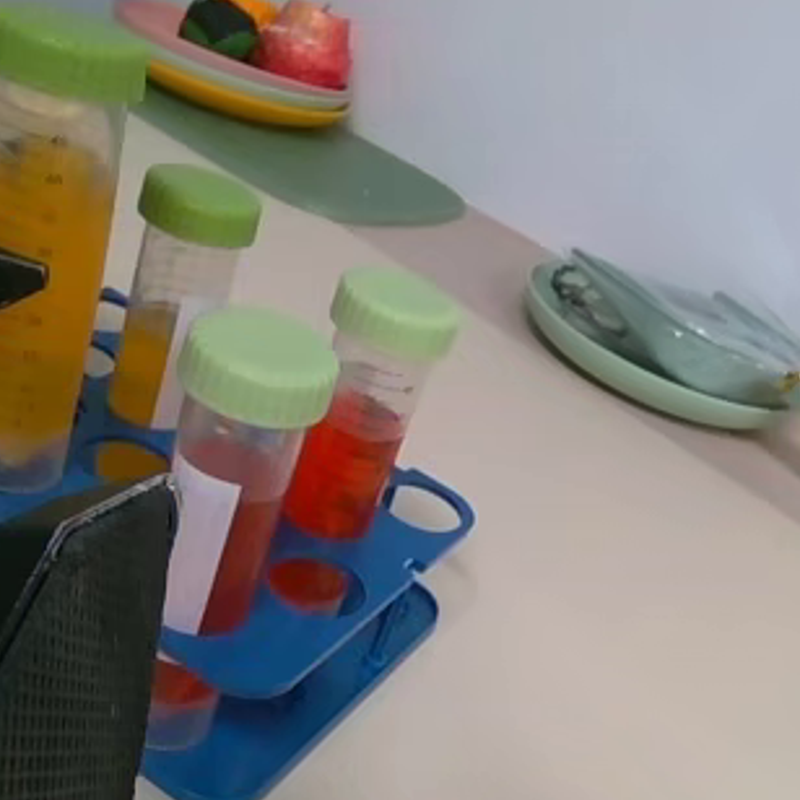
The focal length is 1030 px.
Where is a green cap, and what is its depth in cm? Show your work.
Pixel: (261, 367)
Edge pixels: (184, 342), (330, 390)
Size in the image = sqrt((330 - 184)^2 + (390 - 342)^2) = 154 px
Real size: about 3.2 cm
Distance from the camera = focal length * real size / size in the image = 1030 * 3.2 / 154 = 21.4 cm
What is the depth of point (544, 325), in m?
0.62
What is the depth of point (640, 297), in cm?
59.2
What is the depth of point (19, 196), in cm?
23.5
